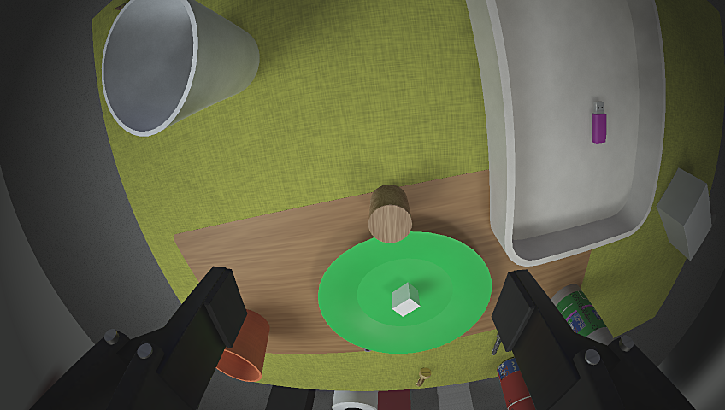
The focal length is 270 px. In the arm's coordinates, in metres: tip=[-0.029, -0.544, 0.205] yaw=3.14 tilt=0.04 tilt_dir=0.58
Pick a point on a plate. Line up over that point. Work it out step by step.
Plate: pixel (389, 268)
Going straight down, the gripper lands at: (376, 159)
Gap right in the image ≈ 0.015 m
Gap up in the image ≈ -0.113 m
Image right, in the arm's axes = (cos(yaw), sin(yaw)) = (cos(3.14), sin(3.14)) = (-1.000, 0.002)
Image up, in the arm's axes = (-sin(yaw), cos(yaw)) = (-0.002, -1.000)
Move = gap right × image right + gap up × image up = 0.015 × (-1.000, 0.002) + (-0.113) × (-0.002, -1.000) = (-0.015, 0.113) m
New position = tip + move = (-0.029, -0.544) + (-0.015, 0.113) = (-0.044, -0.431) m
Length of the move = √((-0.015)² + 0.113²) = 0.114 m
Lined up already (within 0.02 m)? 0.114 ≥ 0.02, so no
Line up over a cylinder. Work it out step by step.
Cylinder: pixel (389, 214)
Going straight down, the gripper lands at: (376, 159)
Gap right in the image ≈ 0.011 m
Gap up in the image ≈ -0.030 m
Image right, in the arm's axes = (cos(yaw), sin(yaw)) = (cos(3.14), sin(3.14)) = (-1.000, 0.002)
Image up, in the arm's axes = (-sin(yaw), cos(yaw)) = (-0.002, -1.000)
Move = gap right × image right + gap up × image up = 0.011 × (-1.000, 0.002) + (-0.030) × (-0.002, -1.000) = (-0.011, 0.030) m
New position = tip + move = (-0.029, -0.544) + (-0.011, 0.030) = (-0.040, -0.514) m
Length of the move = √((-0.011)² + 0.030²) = 0.032 m
Lined up already (within 0.02 m)? 0.032 ≥ 0.02, so no
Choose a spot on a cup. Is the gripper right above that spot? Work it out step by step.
Cup: pixel (164, 61)
Going straight down, the gripper lands at: (376, 159)
Gap right in the image ≈ -0.164 m
Gap up in the image ≈ 0.103 m
Image right, in the arm's axes = (cos(yaw), sin(yaw)) = (cos(3.14), sin(3.14)) = (-1.000, 0.002)
Image up, in the arm's axes = (-sin(yaw), cos(yaw)) = (-0.002, -1.000)
Move = gap right × image right + gap up × image up = -0.164 × (-1.000, 0.002) + 0.103 × (-0.002, -1.000) = (0.164, -0.103) m
New position = tip + move = (-0.029, -0.544) + (0.164, -0.103) = (0.135, -0.647) m
Length of the move = √(0.164² + (-0.103)²) = 0.194 m
Lined up (within 0.02 m)? 0.194 ≥ 0.02, so no
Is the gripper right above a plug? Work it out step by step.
Plug: pixel (598, 123)
Going straight down, the gripper lands at: (376, 159)
Gap right in the image ≈ 0.217 m
Gap up in the image ≈ 0.055 m
Image right, in the arm's axes = (cos(yaw), sin(yaw)) = (cos(3.14), sin(3.14)) = (-1.000, 0.002)
Image up, in the arm's axes = (-sin(yaw), cos(yaw)) = (-0.002, -1.000)
Move = gap right × image right + gap up × image up = 0.217 × (-1.000, 0.002) + 0.055 × (-0.002, -1.000) = (-0.217, -0.055) m
New position = tip + move = (-0.029, -0.544) + (-0.217, -0.055) = (-0.246, -0.599) m
Length of the move = √((-0.217)² + (-0.055)²) = 0.224 m
Lined up (within 0.02 m)? 0.224 ≥ 0.02, so no
